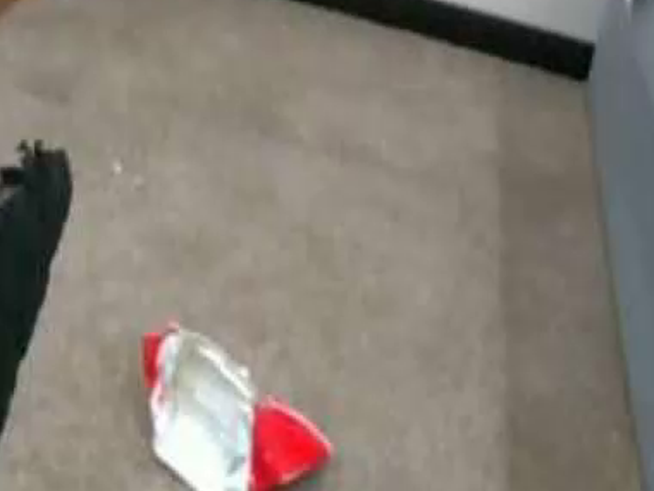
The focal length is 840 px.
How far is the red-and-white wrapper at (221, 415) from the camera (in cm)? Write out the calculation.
Physical span ≈ 8.6 cm
Edge pixels: (175, 472), (251, 381)
Span in pixels = sqrt((251 - 175)^2 + (472 - 381)^2) = 119 px
Depth = focal length * physical span / span in pixels = 840 * 8.6 / 119 = 60.7 cm
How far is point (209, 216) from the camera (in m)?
0.880
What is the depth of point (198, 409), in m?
0.633
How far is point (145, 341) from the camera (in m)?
0.663
